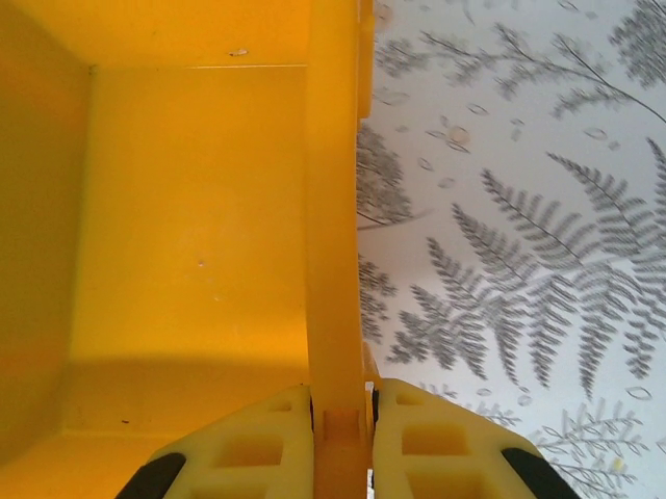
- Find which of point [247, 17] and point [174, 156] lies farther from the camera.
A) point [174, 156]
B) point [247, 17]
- A
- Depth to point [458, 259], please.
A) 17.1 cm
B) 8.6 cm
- A
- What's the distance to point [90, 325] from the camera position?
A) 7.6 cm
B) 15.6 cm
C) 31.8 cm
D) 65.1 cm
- B
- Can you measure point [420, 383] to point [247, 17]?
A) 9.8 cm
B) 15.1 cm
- B
